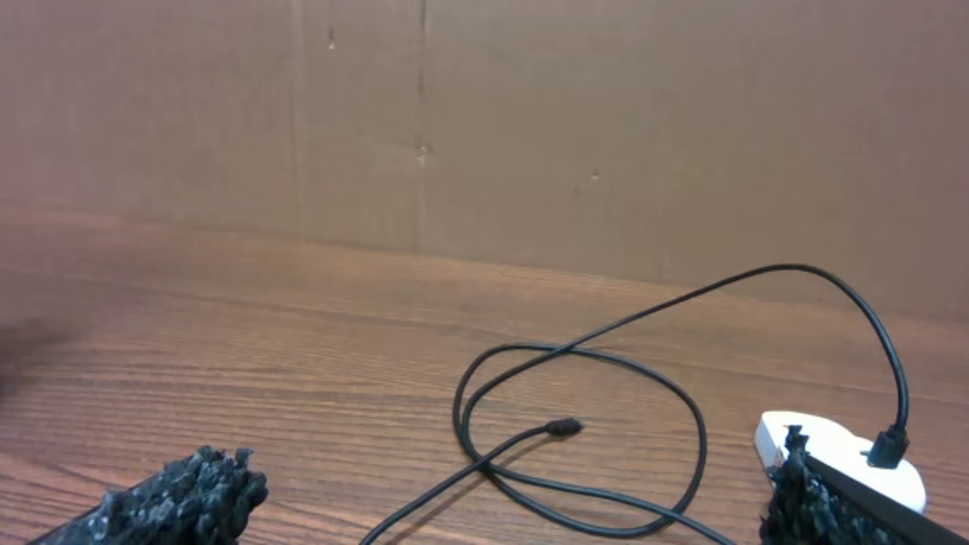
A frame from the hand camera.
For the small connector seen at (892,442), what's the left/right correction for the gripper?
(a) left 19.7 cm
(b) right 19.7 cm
b
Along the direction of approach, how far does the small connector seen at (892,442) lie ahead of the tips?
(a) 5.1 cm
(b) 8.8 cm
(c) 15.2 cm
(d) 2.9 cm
c
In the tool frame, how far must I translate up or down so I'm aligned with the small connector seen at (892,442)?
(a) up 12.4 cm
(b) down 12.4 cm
b
